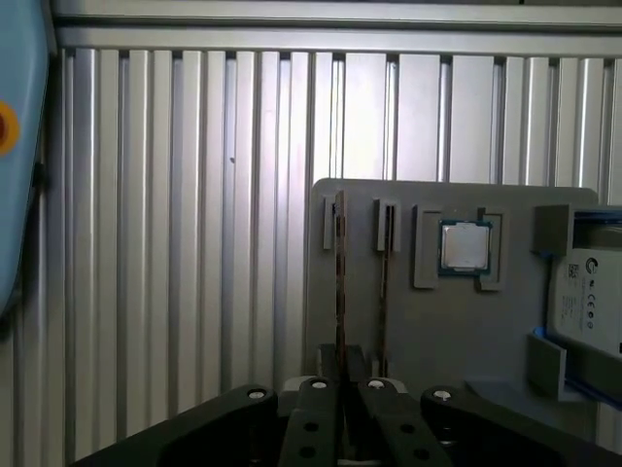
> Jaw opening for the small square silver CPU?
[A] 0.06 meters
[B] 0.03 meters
B
